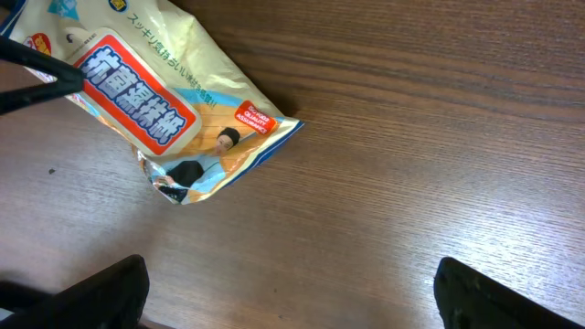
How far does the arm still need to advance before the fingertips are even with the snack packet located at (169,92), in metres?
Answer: 0.157 metres
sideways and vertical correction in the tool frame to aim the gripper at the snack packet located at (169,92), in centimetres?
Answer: left by 9.4 centimetres, then up by 2.6 centimetres
